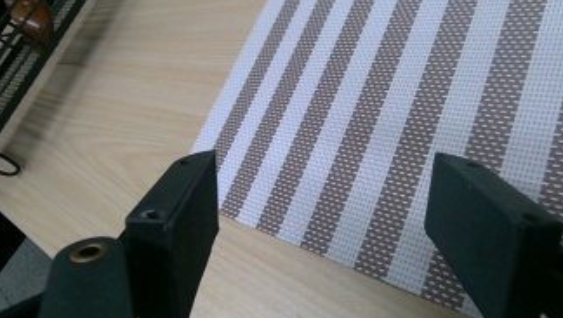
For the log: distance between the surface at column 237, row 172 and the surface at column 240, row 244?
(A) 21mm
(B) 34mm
(B)
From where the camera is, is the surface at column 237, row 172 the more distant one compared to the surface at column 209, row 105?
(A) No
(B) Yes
(A)
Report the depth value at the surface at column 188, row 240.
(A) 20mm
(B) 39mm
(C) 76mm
(C)
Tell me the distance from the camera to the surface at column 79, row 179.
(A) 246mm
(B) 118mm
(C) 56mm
(A)
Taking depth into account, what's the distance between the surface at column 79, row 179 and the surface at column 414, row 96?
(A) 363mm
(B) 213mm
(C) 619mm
(B)
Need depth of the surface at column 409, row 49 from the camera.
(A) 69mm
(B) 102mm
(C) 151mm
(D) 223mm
(C)
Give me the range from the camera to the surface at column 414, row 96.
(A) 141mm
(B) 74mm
(A)
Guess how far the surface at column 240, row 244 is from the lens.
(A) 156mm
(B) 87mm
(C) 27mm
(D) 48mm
(A)
